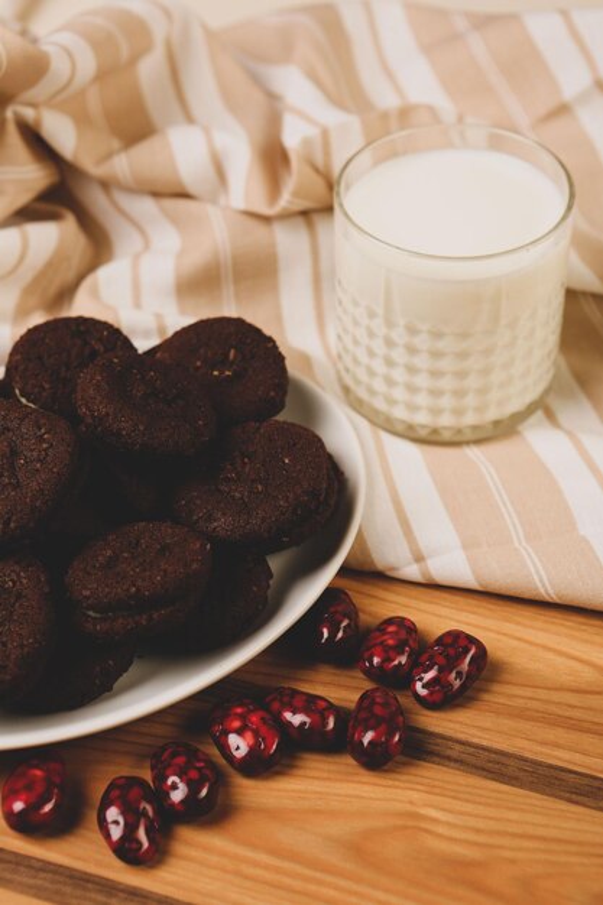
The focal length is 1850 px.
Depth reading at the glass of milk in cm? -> Around 59.8 cm
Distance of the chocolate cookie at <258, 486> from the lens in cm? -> Around 56.7 cm
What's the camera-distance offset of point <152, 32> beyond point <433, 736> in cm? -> Around 15.4 cm
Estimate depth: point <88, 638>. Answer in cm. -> Around 53.8 cm
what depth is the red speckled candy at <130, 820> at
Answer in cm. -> Around 51.7 cm
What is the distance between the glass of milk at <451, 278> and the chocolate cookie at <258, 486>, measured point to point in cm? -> Around 9.6 cm
